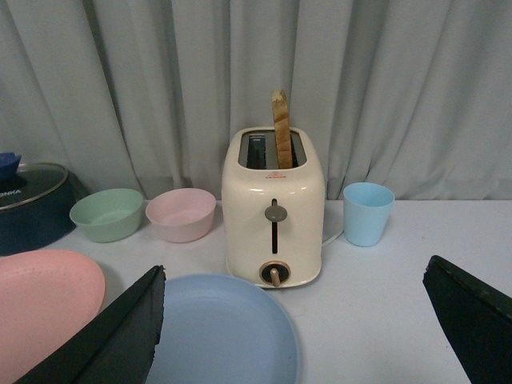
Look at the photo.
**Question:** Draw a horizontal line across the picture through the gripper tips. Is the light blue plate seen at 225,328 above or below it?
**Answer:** below

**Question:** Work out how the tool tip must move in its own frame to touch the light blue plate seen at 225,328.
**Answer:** left: 4.6 cm, down: 25.8 cm, forward: 17.4 cm

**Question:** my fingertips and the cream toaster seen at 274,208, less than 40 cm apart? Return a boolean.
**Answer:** true

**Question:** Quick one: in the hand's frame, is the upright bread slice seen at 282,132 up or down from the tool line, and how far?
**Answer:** down: 6.7 cm

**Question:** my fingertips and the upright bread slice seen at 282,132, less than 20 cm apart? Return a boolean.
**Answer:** false

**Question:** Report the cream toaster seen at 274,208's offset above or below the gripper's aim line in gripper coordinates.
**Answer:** down: 11.8 cm

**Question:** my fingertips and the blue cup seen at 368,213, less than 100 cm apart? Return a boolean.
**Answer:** true

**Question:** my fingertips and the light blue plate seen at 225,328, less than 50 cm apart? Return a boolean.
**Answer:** true

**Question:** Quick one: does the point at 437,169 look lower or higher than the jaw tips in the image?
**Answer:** higher

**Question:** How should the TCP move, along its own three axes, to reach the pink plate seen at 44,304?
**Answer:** left: 28.8 cm, down: 26.3 cm, forward: 21.1 cm

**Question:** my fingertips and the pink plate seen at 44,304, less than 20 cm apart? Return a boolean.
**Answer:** false

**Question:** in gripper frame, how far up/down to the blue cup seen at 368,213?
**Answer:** down: 18.5 cm

